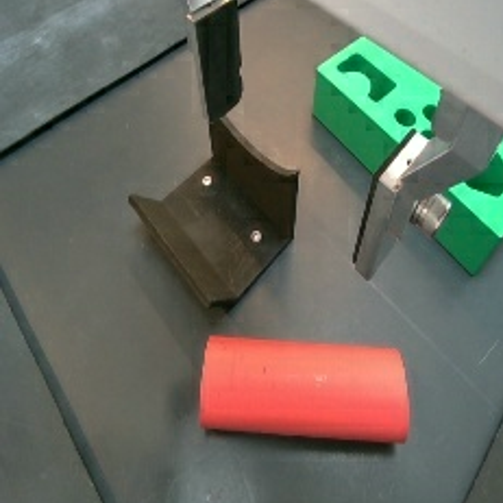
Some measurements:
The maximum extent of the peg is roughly 0.151 metres.
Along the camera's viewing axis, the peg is 0.245 metres out.
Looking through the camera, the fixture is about 0.347 metres away.
